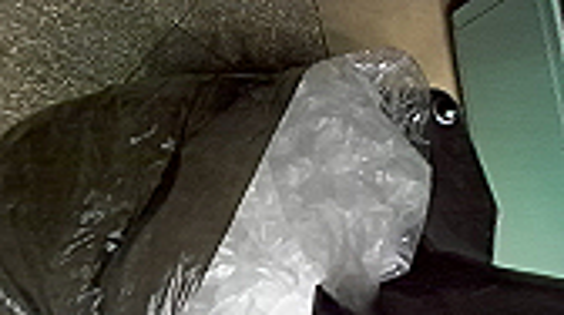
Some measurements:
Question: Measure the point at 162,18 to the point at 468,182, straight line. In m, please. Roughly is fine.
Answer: Estimated: 0.76 m.

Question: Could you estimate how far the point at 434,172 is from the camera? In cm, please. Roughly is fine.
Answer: 54 cm or so.

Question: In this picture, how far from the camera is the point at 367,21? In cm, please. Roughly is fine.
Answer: Depth: 92 cm.

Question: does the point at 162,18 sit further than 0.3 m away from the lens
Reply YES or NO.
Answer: YES.

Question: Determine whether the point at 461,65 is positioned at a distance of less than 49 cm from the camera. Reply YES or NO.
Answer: NO.

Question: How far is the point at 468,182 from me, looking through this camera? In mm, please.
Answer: I'd estimate 564 mm.

